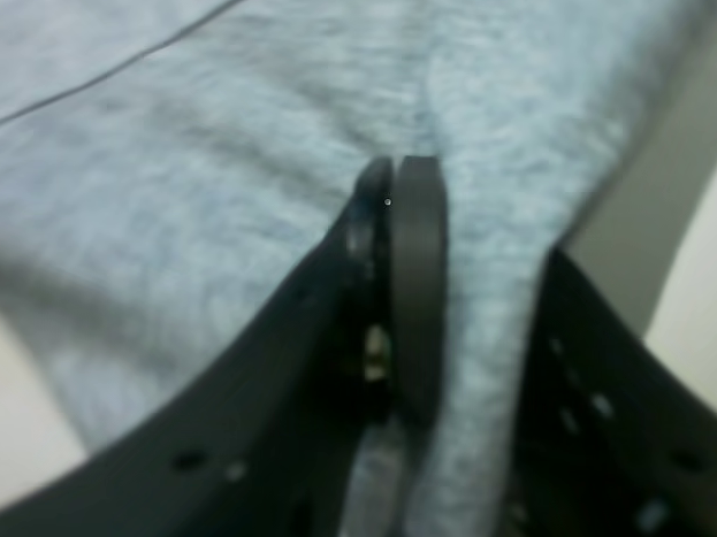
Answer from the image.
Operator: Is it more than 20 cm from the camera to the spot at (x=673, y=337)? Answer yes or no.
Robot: No
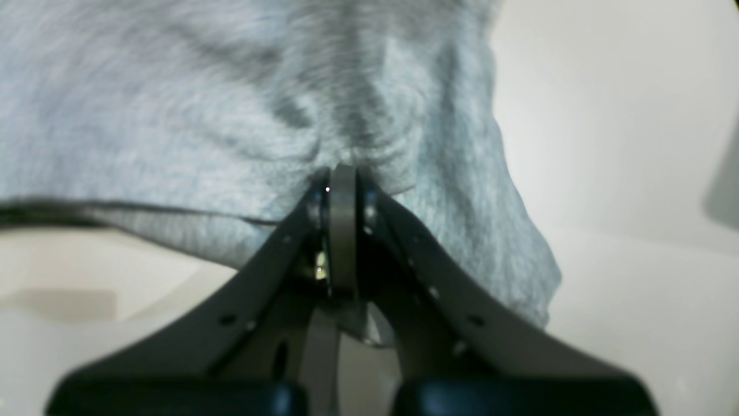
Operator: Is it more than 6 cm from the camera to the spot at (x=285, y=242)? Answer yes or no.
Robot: Yes
